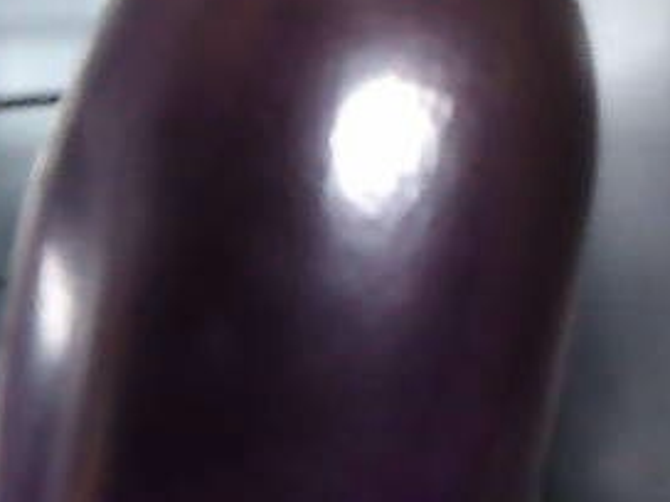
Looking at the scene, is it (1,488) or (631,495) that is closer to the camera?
(1,488)

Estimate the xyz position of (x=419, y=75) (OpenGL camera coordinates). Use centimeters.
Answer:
(0.6, 1.3, -8.6)

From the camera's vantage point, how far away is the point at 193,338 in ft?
0.283

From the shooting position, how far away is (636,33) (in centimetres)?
29.1

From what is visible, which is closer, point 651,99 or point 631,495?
point 651,99

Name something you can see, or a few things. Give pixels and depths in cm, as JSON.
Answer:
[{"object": "eggplant", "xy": [279, 340], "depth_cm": 8.6}]

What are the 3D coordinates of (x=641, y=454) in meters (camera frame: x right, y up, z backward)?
(0.083, -0.056, -0.311)

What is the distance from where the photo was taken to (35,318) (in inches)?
3.59

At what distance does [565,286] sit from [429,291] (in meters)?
0.016

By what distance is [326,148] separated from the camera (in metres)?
0.084

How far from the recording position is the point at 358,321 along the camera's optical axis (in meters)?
0.086

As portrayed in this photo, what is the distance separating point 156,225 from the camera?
3.37 inches

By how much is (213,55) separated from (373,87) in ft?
0.041

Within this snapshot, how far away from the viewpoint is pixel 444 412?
9.0cm

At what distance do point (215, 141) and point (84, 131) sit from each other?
0.49 inches

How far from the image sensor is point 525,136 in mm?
90

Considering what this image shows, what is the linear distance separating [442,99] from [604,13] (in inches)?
8.74
